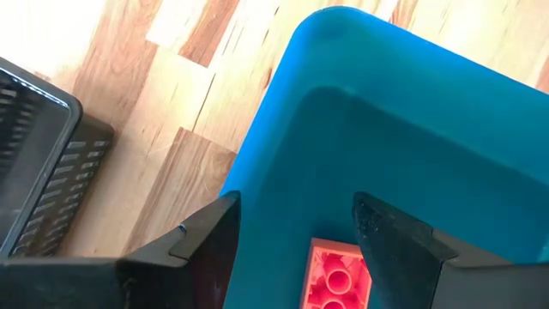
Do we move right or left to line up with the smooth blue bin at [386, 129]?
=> right
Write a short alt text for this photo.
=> A robot gripper reaches into a plastic container on a wood-patterned surface, with a toy brick between its fingers.
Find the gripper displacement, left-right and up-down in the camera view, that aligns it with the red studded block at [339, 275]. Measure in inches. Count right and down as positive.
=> (+1.0, +2.3)
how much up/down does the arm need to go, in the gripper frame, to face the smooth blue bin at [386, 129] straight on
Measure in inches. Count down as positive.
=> -0.6
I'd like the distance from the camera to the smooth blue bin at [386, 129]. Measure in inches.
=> 6.6
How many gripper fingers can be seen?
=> Two gripper fingers can be seen.
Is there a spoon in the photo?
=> No, there is no spoon in view.
